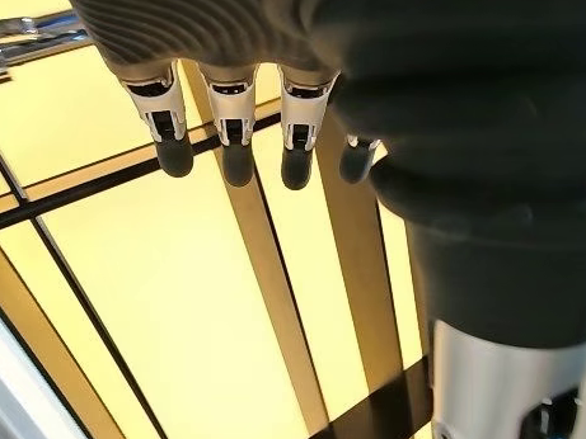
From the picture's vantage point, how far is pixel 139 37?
8.3cm

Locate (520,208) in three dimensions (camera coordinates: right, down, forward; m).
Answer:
(0.031, -0.001, 0.058)

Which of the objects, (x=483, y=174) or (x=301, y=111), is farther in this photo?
(x=301, y=111)

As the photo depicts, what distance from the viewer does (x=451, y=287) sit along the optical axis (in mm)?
67

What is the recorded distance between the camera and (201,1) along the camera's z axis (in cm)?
7.3

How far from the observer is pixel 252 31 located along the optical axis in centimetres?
8.1

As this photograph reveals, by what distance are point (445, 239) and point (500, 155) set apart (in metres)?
0.014

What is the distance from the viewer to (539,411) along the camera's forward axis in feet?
0.222

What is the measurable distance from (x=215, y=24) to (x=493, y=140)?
54 mm

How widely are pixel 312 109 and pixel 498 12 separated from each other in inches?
4.20

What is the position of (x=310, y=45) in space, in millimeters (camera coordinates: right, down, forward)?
(3, -31, 75)

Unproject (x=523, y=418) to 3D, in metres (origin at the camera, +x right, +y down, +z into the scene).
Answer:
(0.039, 0.034, 0.068)

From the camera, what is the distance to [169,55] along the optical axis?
0.090 m

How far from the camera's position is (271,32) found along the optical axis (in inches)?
3.17

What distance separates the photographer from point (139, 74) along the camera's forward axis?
109mm

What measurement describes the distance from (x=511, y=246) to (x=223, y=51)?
2.59 inches

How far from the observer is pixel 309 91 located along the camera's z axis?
0.484 feet

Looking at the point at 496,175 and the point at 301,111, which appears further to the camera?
the point at 301,111

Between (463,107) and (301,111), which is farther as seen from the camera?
(301,111)
